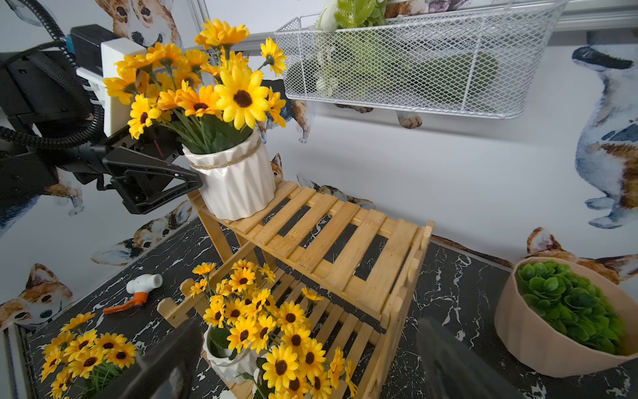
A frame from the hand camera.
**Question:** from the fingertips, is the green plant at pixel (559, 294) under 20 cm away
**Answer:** no

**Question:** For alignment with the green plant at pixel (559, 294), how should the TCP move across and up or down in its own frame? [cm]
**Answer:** 34.7 to the right; 15.8 down

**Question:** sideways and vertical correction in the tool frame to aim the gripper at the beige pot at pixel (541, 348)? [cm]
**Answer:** 31.9 to the right; 21.8 down

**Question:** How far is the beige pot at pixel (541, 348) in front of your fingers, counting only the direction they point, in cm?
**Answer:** 13.1

